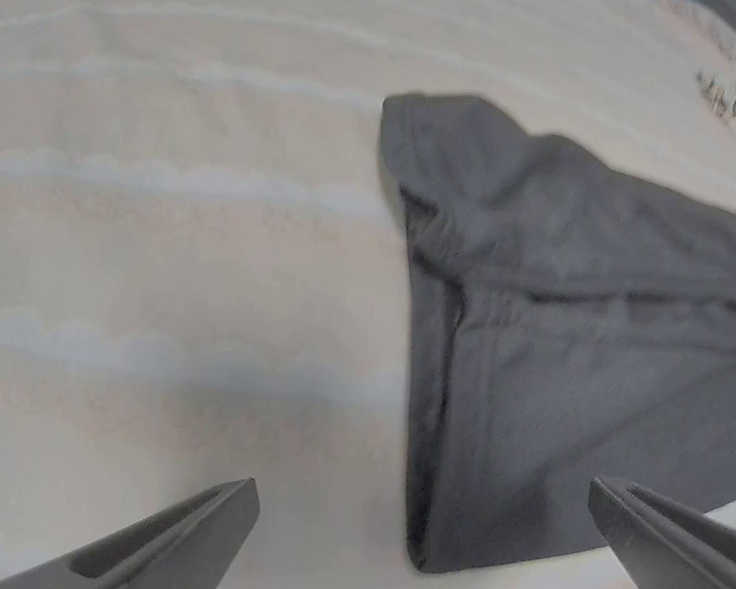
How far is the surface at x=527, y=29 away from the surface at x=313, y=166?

roughly 0.307 meters

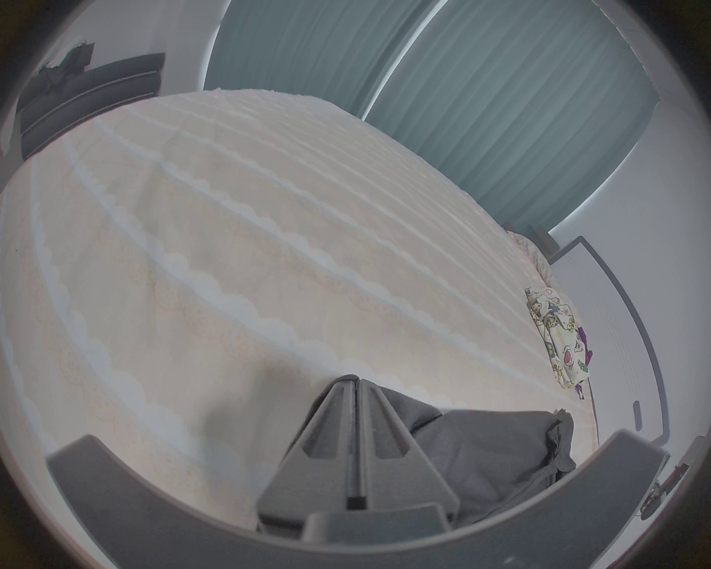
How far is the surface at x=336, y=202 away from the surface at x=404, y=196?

roughly 0.200 meters

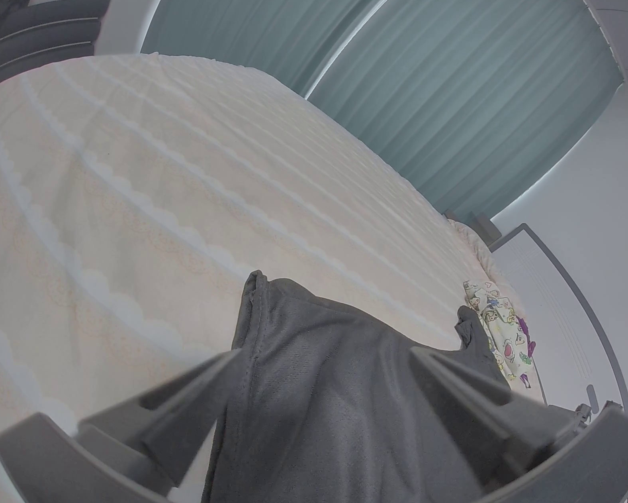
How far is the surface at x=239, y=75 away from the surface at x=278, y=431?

roughly 0.936 meters

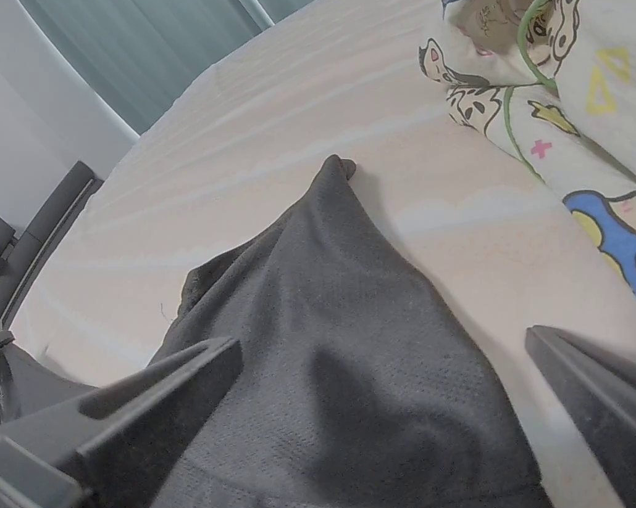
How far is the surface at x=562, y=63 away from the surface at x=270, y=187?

roughly 0.190 meters

